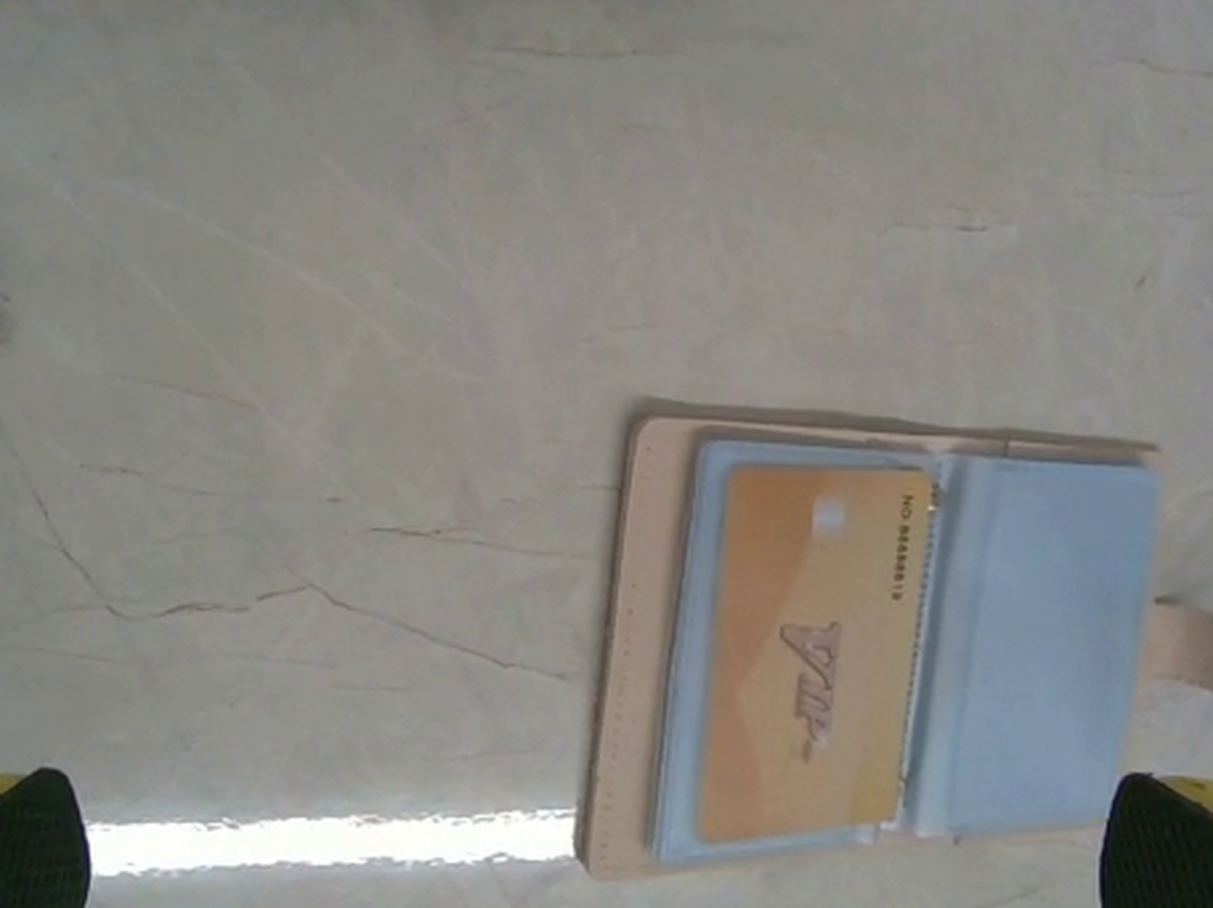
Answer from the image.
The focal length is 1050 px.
depth from camera for the gold card
I need it in millimetres.
Answer:
235 mm
Can you estimate how long the gold card is? I need it in millimetres.
Answer:
84 mm
